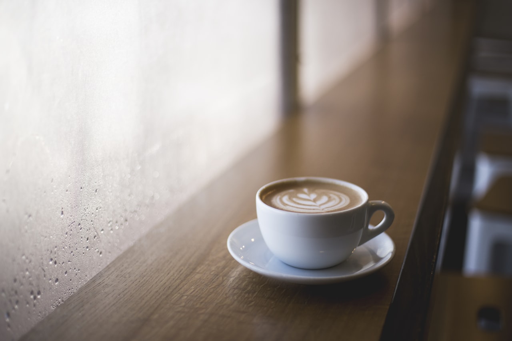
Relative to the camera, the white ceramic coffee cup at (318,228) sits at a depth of 69.5 centimeters.
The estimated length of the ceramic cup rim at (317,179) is 10.3 centimeters.
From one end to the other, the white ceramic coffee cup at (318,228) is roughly 11.2 centimeters.
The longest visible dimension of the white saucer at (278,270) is 14.1 centimeters.
